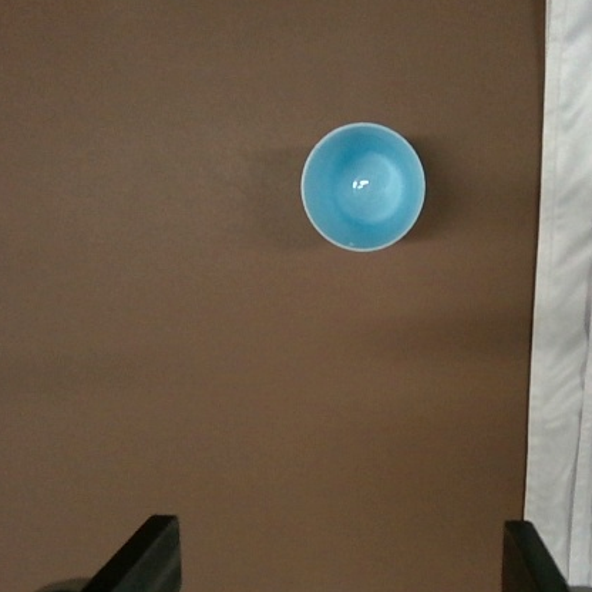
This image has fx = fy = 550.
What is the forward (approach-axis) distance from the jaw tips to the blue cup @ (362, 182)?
Around 261 millimeters
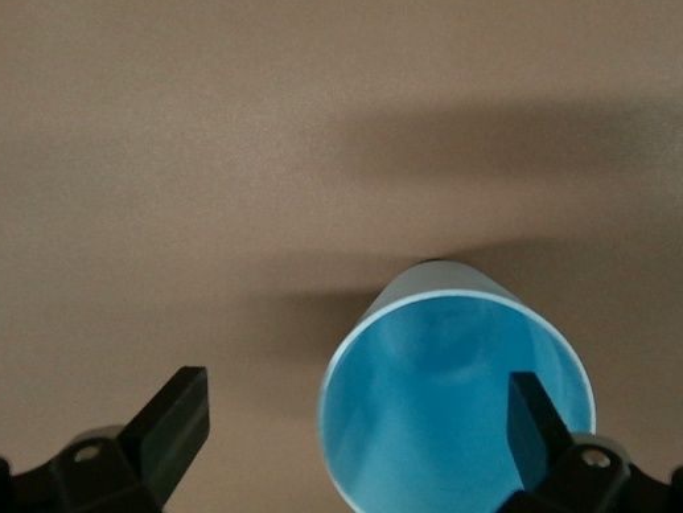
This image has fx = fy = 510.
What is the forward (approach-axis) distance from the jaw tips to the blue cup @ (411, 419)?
Around 29 millimeters
